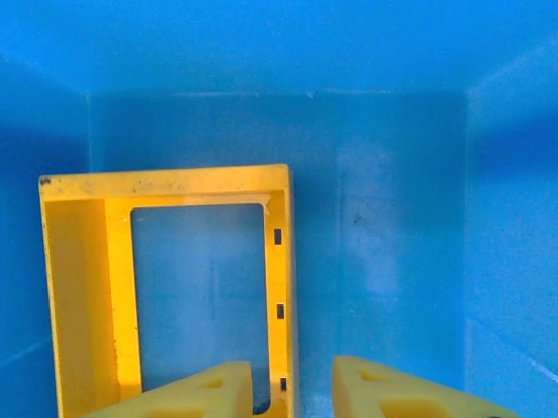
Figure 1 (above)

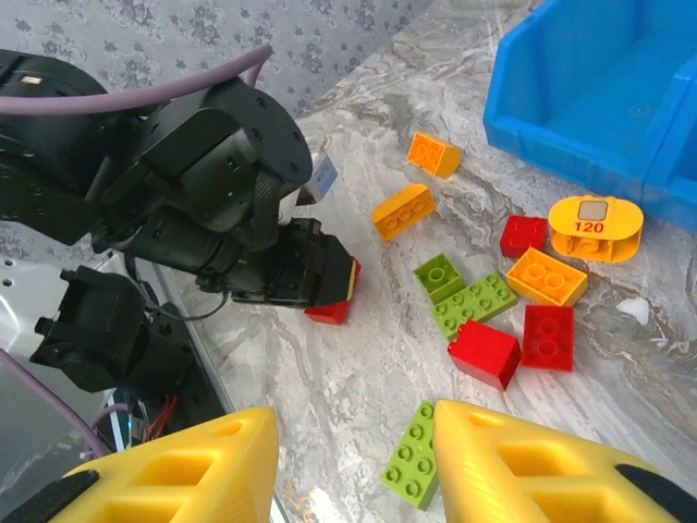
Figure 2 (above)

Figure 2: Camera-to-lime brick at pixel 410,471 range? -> 28.4 cm from the camera.
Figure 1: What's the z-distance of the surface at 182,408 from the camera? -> Somewhere near 7.0 cm.
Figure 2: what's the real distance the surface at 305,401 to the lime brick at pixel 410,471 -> It comes to 11.8 cm.
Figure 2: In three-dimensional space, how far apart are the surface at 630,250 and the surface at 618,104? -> I'd say 17.2 cm.
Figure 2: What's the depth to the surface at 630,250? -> About 31.8 cm.
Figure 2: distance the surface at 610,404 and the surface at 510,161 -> Close to 24.5 cm.
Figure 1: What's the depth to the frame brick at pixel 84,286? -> Maybe 12.0 cm.
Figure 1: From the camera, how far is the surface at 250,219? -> 13.1 cm from the camera.
